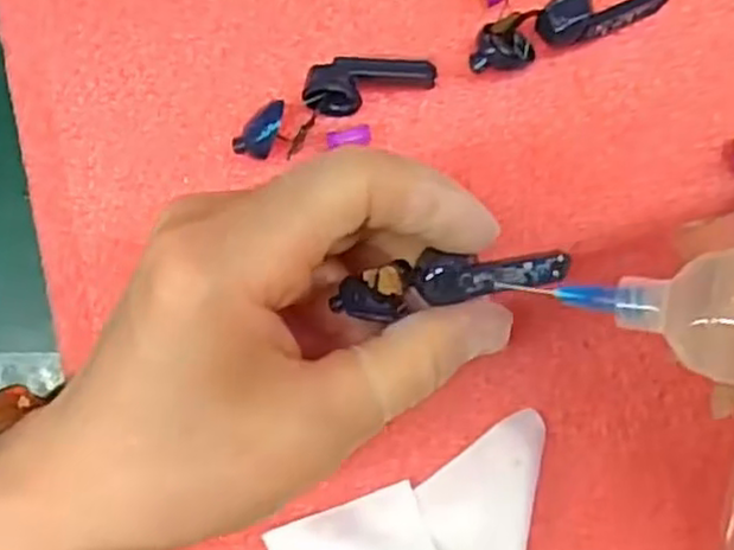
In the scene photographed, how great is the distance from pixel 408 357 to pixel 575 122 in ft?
0.288

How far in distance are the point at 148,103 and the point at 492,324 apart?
0.115 meters

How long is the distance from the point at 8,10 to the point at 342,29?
97 mm

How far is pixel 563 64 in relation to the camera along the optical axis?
226 mm

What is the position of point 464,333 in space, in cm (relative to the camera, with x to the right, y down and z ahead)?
(2.2, 1.3, 19.0)

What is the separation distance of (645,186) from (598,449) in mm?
72

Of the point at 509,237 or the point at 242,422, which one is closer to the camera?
the point at 242,422

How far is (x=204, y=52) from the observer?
0.750 feet

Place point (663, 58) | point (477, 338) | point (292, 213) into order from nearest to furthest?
point (292, 213) < point (477, 338) < point (663, 58)

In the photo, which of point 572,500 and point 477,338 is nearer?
point 477,338

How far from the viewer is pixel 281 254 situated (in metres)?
0.162

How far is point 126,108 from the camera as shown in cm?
23.0

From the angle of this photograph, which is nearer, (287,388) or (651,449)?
(287,388)

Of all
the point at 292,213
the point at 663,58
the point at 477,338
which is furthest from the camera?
the point at 663,58

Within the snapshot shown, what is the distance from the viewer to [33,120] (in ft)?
0.760

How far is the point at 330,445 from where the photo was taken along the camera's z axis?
0.582ft

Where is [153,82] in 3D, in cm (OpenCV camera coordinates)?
(-6.0, -5.4, 23.0)

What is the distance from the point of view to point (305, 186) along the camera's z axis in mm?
166

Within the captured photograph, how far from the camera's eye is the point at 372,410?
18.1 cm

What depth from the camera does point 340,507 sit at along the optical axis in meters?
0.224

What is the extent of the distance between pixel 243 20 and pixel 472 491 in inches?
5.64

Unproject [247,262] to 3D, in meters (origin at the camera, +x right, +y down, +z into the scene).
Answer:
(-0.023, -0.002, 0.159)

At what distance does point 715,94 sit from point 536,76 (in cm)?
4.7
